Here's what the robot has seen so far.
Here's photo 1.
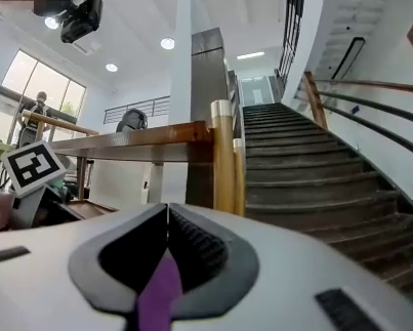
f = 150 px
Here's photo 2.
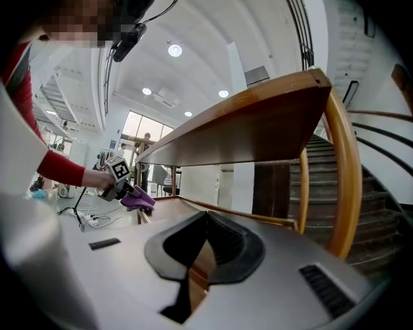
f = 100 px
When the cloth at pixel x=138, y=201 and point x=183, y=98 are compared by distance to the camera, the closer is the cloth at pixel x=138, y=201.
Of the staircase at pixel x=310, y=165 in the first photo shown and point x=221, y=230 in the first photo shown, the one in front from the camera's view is point x=221, y=230 in the first photo shown.
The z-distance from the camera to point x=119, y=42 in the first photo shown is 3.15 metres.
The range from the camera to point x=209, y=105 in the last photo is 4.61 metres.
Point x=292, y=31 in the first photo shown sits 1.99 metres from the camera.
